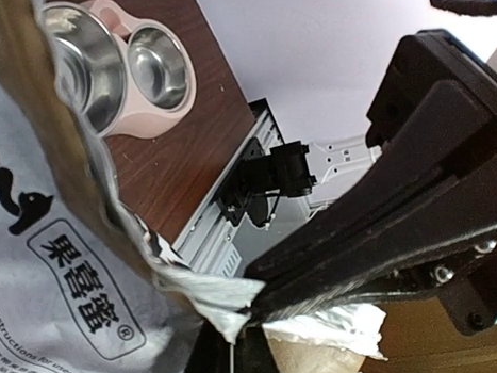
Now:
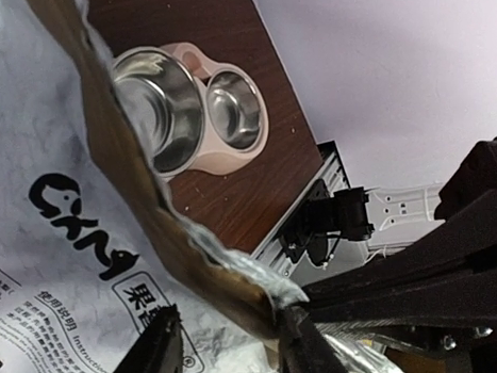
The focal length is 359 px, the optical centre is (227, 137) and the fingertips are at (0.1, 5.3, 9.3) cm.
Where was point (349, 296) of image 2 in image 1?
[317, 259]
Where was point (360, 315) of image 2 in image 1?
[338, 279]
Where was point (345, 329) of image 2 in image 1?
[321, 303]
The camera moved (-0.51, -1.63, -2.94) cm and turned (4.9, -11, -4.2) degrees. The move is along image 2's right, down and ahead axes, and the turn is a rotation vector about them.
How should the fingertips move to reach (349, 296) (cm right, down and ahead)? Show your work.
Same point in image 1: (317, 259)
Lens distortion: too large to triangulate
Depth ≈ 9.9 cm
Right of the camera ≈ 3.8 cm
Down from the camera ≈ 4.9 cm
Offset = (right, down, depth) - fingertips = (3.8, 4.9, 9.9) - (0.1, 5.3, 9.3) = (3.7, -0.4, 0.6) cm
Would closing now pinch that exact spot? maybe
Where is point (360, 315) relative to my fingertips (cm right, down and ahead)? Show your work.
Same point in image 1: (338, 279)
Lens distortion: too large to triangulate
Depth ≈ 9.2 cm
Right of the camera ≈ 3.9 cm
Down from the camera ≈ 5.3 cm
Offset = (right, down, depth) - fingertips = (3.9, 5.3, 9.2) - (0.1, 5.3, 9.3) = (3.8, 0.0, -0.1) cm
Would closing now pinch that exact spot? maybe
